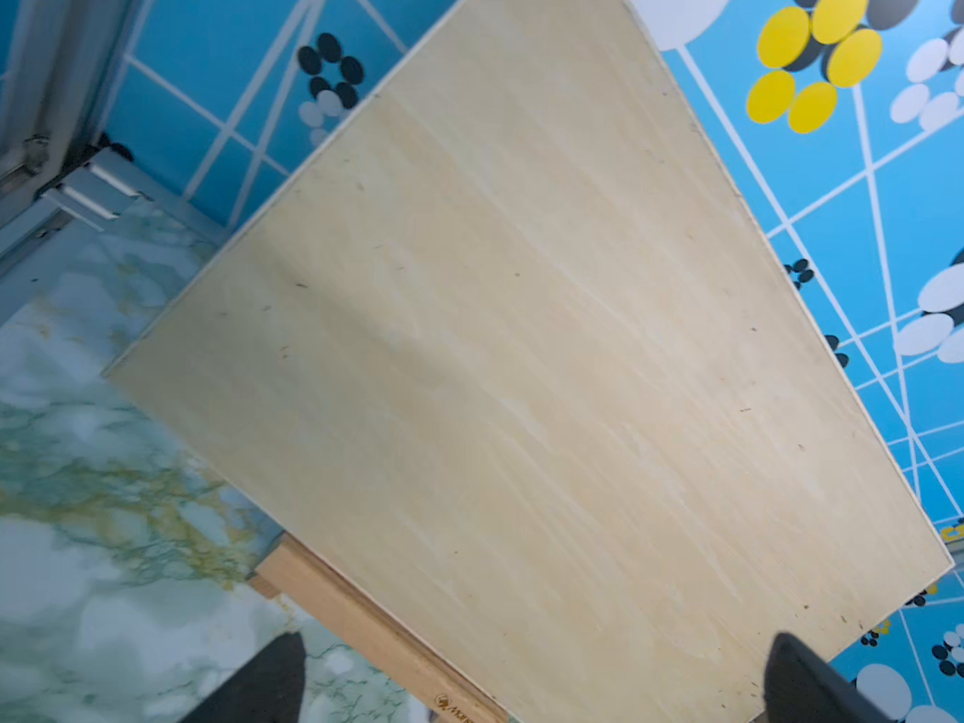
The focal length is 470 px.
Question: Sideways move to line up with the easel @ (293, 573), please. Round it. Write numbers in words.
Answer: fourteen centimetres to the left

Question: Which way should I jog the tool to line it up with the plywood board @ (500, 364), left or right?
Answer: left

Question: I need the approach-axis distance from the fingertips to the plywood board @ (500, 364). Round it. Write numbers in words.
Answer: seventeen centimetres

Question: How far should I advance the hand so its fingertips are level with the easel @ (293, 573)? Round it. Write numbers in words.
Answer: fourteen centimetres

